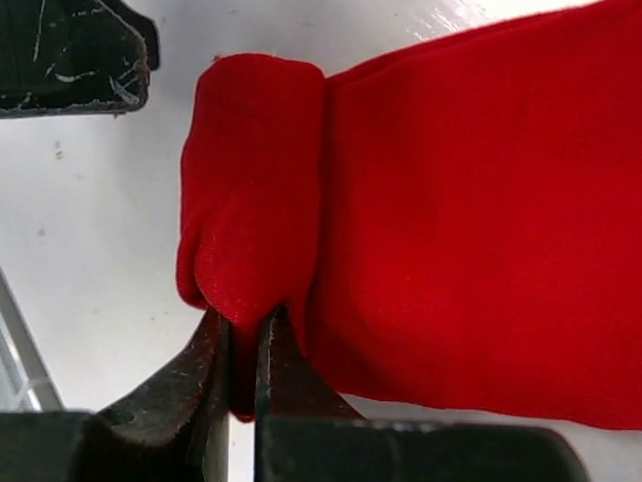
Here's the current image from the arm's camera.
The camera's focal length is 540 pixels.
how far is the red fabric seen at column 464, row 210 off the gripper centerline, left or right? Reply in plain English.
To line the gripper up with the red fabric seen at column 464, row 210, it needs to move 1.9 in right.
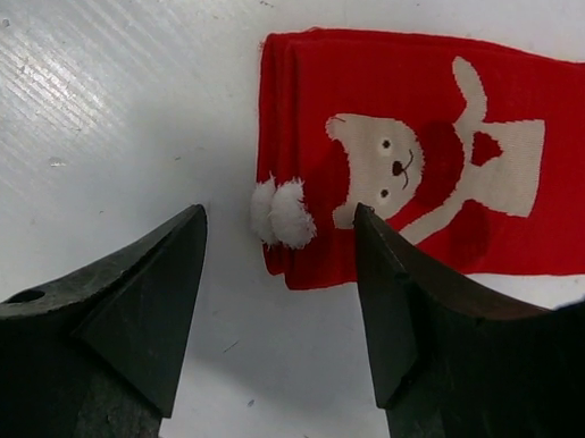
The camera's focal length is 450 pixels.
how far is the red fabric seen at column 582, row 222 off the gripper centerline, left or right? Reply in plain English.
To line the gripper up with the red fabric seen at column 582, row 222, it needs to move 4.6 in right.
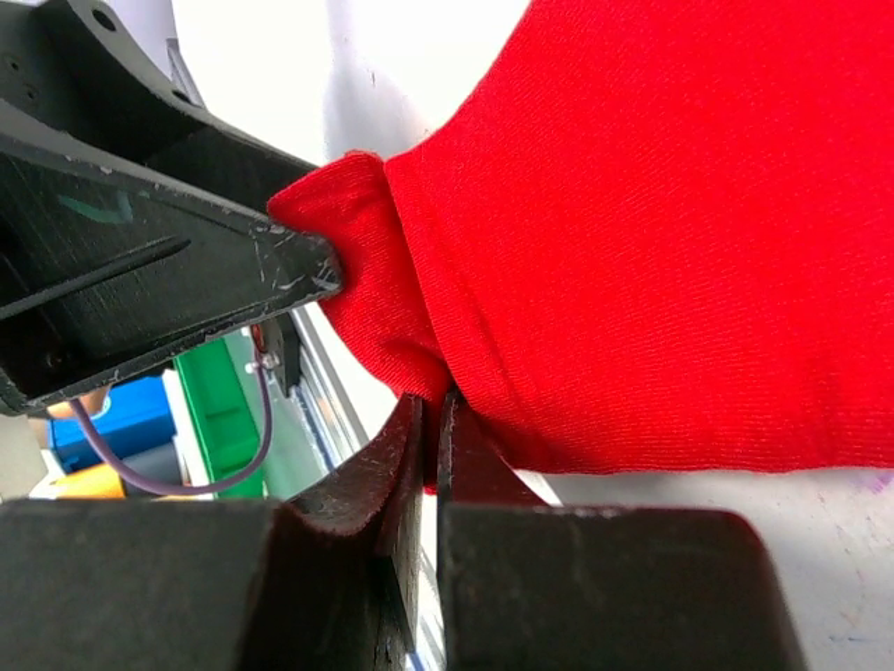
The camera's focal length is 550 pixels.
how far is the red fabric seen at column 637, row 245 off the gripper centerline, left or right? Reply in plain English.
To line the gripper up with the red fabric seen at column 637, row 245, it needs to move 1.3 in right.
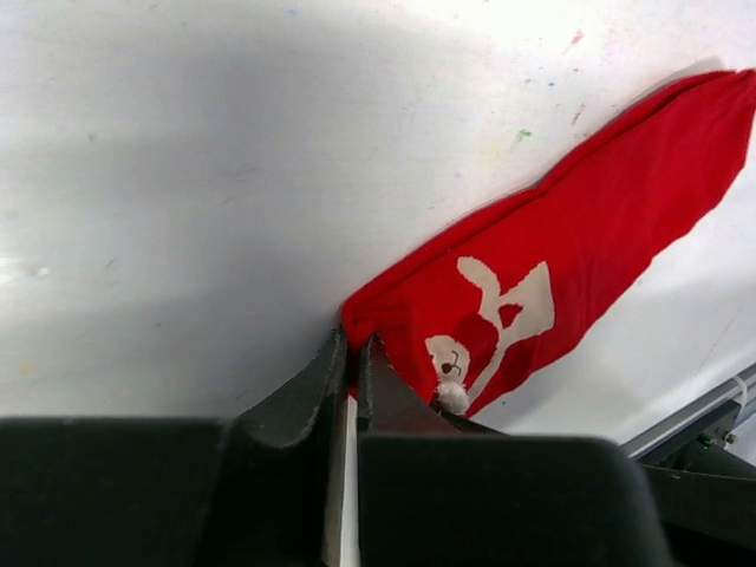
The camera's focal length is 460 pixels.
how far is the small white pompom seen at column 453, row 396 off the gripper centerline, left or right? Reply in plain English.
To line the gripper up with the small white pompom seen at column 453, row 396, it needs to move 1.4 in right.
